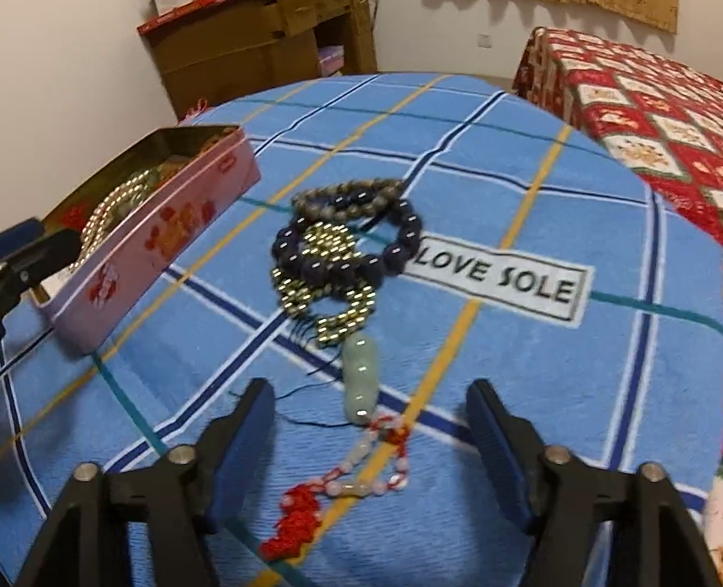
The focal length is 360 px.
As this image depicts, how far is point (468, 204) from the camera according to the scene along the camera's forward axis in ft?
0.653

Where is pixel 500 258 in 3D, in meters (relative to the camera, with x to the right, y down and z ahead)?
(0.070, -0.018, 0.168)

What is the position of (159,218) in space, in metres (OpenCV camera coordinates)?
(-0.129, -0.048, 0.197)

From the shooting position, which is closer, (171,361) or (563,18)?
(171,361)

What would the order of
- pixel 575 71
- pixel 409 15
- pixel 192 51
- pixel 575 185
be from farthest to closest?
pixel 409 15, pixel 192 51, pixel 575 71, pixel 575 185

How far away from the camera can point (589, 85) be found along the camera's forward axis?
0.387 meters

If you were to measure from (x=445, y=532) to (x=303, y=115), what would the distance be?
1.190 ft

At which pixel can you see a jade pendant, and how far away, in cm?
[359, 379], 13.9 cm

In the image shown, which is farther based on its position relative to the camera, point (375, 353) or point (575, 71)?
point (575, 71)

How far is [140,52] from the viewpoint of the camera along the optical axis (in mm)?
948

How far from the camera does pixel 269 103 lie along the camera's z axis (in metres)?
0.374

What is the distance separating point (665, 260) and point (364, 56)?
2029mm

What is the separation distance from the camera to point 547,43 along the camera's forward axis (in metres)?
0.628

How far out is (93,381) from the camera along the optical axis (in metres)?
0.156

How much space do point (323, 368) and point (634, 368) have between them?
5.13 inches

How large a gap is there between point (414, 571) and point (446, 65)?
2316mm

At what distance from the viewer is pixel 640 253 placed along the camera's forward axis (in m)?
0.134

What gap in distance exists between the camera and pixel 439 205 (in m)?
0.204
